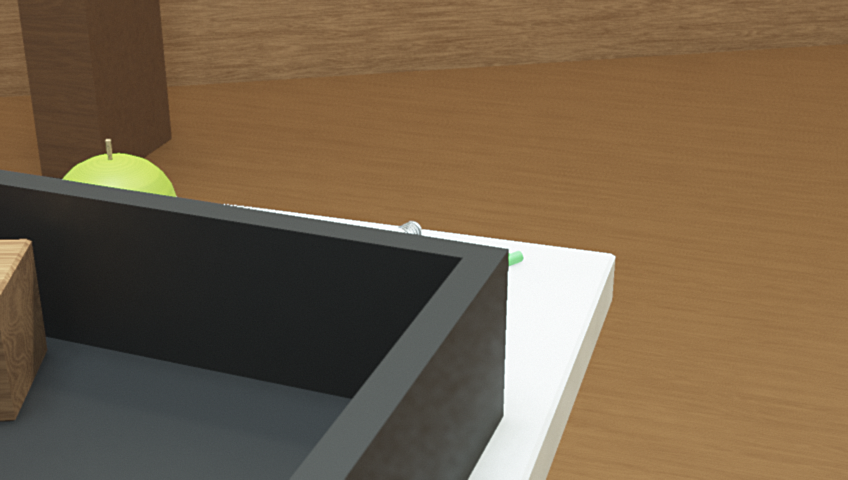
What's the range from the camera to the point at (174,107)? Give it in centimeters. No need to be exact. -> 368 centimeters
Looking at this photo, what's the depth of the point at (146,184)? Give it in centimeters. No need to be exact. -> 59 centimeters
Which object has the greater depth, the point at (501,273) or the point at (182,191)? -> the point at (182,191)
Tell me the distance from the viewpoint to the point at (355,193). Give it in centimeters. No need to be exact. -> 308 centimeters
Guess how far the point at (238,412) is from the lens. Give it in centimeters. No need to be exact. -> 49 centimeters
